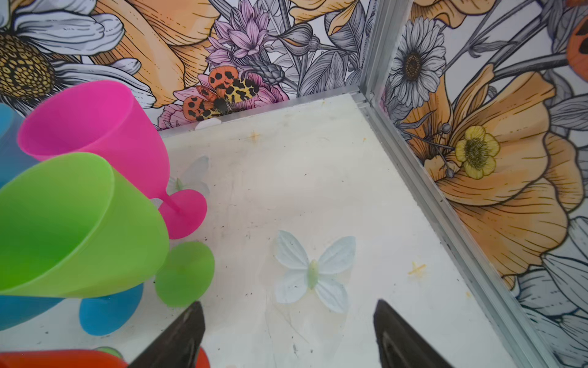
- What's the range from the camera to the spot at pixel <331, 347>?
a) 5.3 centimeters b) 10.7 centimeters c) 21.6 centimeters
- c) 21.6 centimeters
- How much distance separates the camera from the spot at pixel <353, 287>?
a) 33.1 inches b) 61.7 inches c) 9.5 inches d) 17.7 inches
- c) 9.5 inches
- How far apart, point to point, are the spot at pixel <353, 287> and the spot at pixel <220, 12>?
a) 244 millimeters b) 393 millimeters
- b) 393 millimeters
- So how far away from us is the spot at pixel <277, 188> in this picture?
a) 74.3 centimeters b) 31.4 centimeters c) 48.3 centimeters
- b) 31.4 centimeters
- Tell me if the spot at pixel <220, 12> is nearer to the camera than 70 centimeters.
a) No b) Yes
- b) Yes
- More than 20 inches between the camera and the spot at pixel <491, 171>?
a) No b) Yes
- a) No
